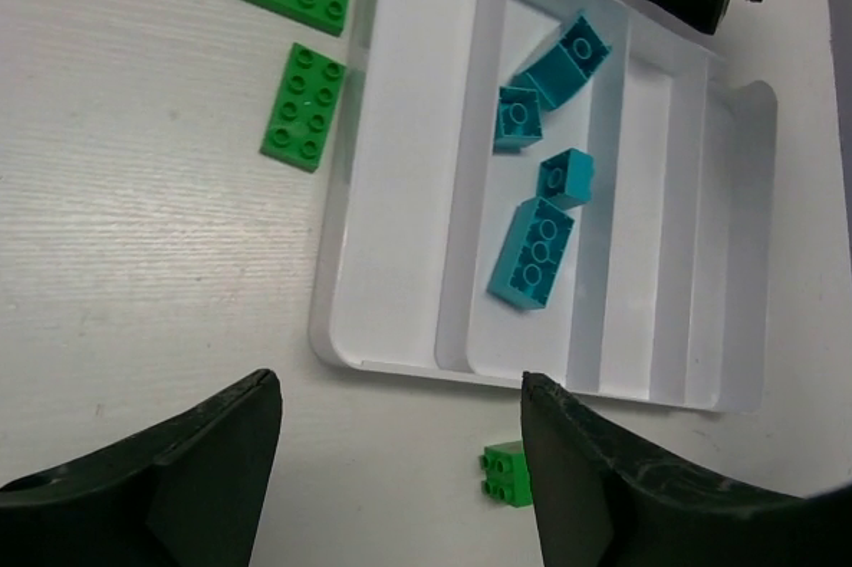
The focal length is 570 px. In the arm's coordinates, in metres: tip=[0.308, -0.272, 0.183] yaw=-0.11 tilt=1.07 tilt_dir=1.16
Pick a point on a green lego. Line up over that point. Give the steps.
Green lego: at (312, 78)
Spot straight below the gripper: (259, 382)
Offset right in the image: about 0.019 m
Offset up in the image: about 0.167 m
Image right, in the arm's axes = (cos(yaw), sin(yaw)) = (cos(-0.11), sin(-0.11)) = (0.994, -0.110)
Image up, in the arm's axes = (-sin(yaw), cos(yaw)) = (0.110, 0.994)
Move = offset right * image right + offset up * image up = 0.019 * (0.994, -0.110) + 0.167 * (0.110, 0.994) = (0.037, 0.164) m
Goal = tip + move = (0.308, -0.272) + (0.037, 0.164) = (0.345, -0.108) m
Length of the move = sqrt(0.037^2 + 0.164^2) = 0.168 m
Lined up already (within 0.02 m)? 0.168 >= 0.02, so no
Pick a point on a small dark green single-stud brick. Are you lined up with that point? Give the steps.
Small dark green single-stud brick: at (507, 484)
Spot straight below the gripper: (259, 382)
Offset right in the image: about 0.140 m
Offset up in the image: about -0.060 m
Image right, in the arm's axes = (cos(yaw), sin(yaw)) = (cos(-0.11), sin(-0.11)) = (0.994, -0.110)
Image up, in the arm's axes = (-sin(yaw), cos(yaw)) = (0.110, 0.994)
Move = offset right * image right + offset up * image up = 0.140 * (0.994, -0.110) + (-0.060) * (0.110, 0.994) = (0.133, -0.075) m
Goal = tip + move = (0.308, -0.272) + (0.133, -0.075) = (0.441, -0.347) m
Length of the move = sqrt(0.133^2 + (-0.075)^2) = 0.153 m
Lined up (within 0.02 m)? 0.153 >= 0.02, so no
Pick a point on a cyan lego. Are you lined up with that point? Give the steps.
Cyan lego: at (533, 250)
Spot straight below the gripper: (259, 382)
Offset right in the image: about 0.157 m
Offset up in the image: about 0.082 m
Image right, in the arm's axes = (cos(yaw), sin(yaw)) = (cos(-0.11), sin(-0.11)) = (0.994, -0.110)
Image up, in the arm's axes = (-sin(yaw), cos(yaw)) = (0.110, 0.994)
Move = offset right * image right + offset up * image up = 0.157 * (0.994, -0.110) + 0.082 * (0.110, 0.994) = (0.165, 0.064) m
Goal = tip + move = (0.308, -0.272) + (0.165, 0.064) = (0.473, -0.208) m
Length of the move = sqrt(0.165^2 + 0.064^2) = 0.177 m
Lined up (within 0.02 m)? 0.177 >= 0.02, so no
